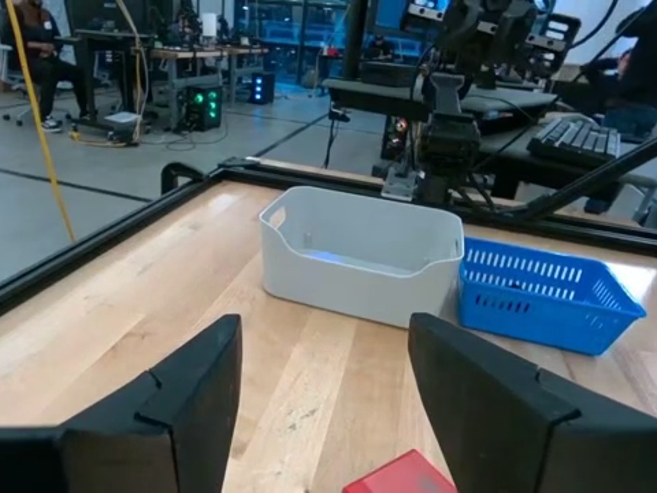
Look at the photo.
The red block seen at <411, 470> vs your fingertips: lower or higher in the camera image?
Lower.
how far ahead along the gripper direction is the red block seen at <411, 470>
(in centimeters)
Around 10 centimeters.
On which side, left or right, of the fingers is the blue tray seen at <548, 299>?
Right.
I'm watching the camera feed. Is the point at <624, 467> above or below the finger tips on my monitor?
Below.
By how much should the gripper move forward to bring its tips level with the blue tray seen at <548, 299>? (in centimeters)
Around 25 centimeters.
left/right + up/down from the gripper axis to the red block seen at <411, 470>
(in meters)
Right: 0.06 meters / down: 0.15 meters.
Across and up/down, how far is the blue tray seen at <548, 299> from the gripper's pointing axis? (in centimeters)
Right: 22 centimeters / down: 12 centimeters.
